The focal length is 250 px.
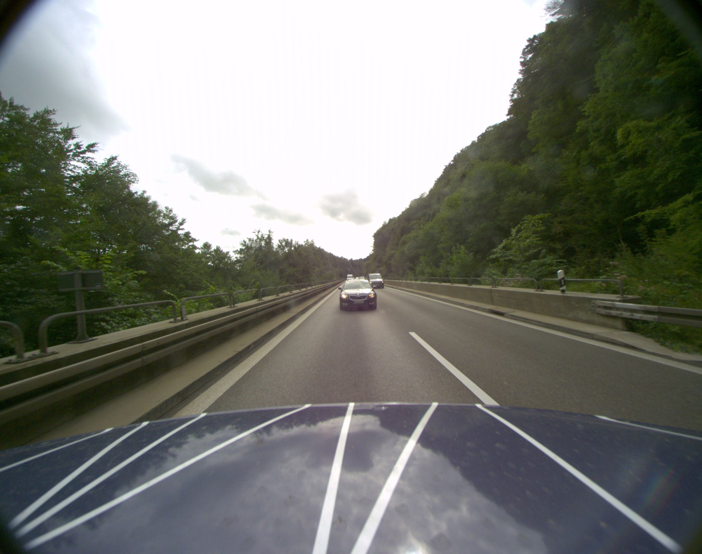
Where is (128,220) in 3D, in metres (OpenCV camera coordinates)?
(-13.65, -3.63, 15.04)

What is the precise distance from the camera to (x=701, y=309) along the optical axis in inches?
193

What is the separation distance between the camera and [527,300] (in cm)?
829

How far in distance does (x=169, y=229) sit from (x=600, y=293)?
20.6 metres

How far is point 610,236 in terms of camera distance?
51.9ft

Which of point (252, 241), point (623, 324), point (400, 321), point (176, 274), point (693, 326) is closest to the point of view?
point (693, 326)

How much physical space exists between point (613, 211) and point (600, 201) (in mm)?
939

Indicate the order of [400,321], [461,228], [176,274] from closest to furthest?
[400,321] → [176,274] → [461,228]

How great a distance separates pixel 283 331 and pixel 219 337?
9.34 feet

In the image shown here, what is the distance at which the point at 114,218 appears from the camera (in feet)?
48.6

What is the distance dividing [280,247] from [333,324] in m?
36.8

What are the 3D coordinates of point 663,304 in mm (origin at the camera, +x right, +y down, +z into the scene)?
(7709, 619, 6105)

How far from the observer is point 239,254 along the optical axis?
40.2m

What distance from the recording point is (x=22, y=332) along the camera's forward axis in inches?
273

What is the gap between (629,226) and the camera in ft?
52.4

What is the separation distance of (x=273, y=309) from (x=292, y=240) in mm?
37177

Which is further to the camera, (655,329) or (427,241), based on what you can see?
(427,241)

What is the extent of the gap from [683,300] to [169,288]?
2302 cm

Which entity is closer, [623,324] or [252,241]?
[623,324]

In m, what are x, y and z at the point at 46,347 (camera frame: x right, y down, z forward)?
(-8.31, 1.85, 6.71)

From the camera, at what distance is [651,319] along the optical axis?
4.86 metres

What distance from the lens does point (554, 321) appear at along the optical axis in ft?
23.7

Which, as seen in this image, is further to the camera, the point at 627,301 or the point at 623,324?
the point at 627,301
